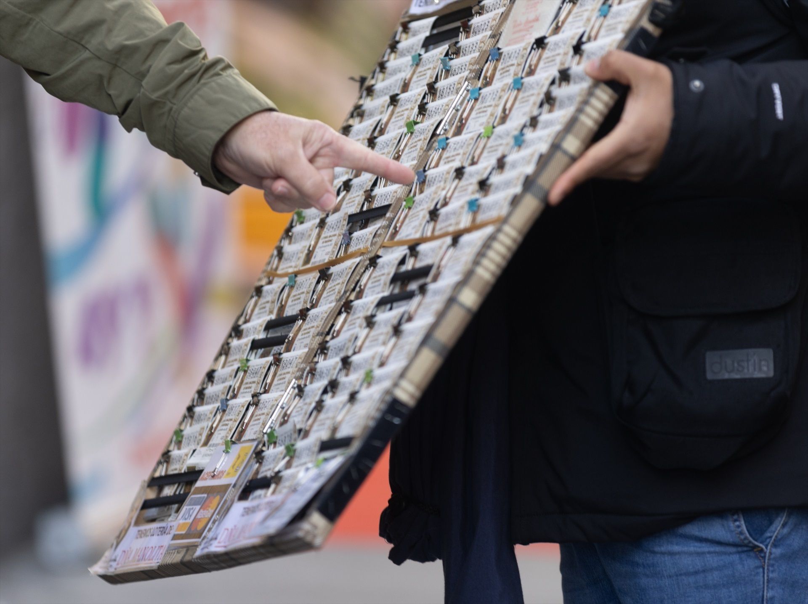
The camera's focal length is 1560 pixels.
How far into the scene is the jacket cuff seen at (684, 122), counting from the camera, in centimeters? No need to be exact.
approx. 137 cm
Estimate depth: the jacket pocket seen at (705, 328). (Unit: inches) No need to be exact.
approx. 59 in
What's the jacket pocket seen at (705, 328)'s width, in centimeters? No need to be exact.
approx. 18 cm
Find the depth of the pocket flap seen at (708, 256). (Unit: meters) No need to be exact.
approx. 1.50 m
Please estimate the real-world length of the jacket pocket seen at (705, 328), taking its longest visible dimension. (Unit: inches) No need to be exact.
approx. 10 in
